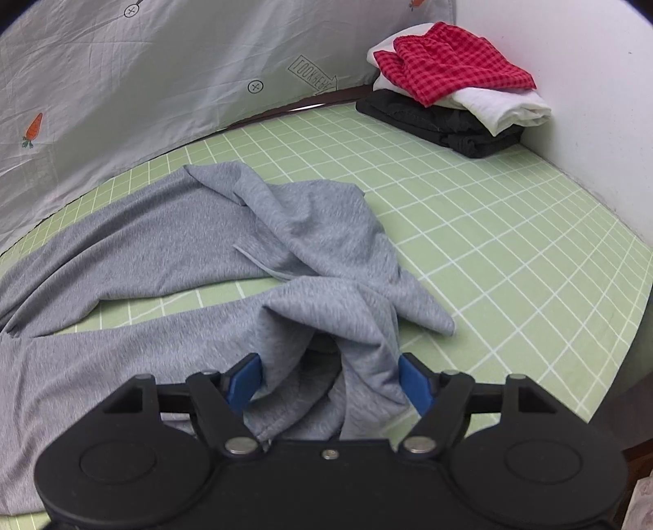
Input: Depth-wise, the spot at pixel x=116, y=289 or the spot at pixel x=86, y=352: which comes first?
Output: The spot at pixel x=86, y=352.
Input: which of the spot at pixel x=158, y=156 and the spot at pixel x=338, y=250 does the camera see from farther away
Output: The spot at pixel x=158, y=156.
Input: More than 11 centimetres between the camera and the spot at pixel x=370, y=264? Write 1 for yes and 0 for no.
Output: 1
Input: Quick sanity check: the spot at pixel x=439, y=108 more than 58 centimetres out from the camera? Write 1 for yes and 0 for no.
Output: 0
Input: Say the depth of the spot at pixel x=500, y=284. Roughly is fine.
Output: Around 26 centimetres.
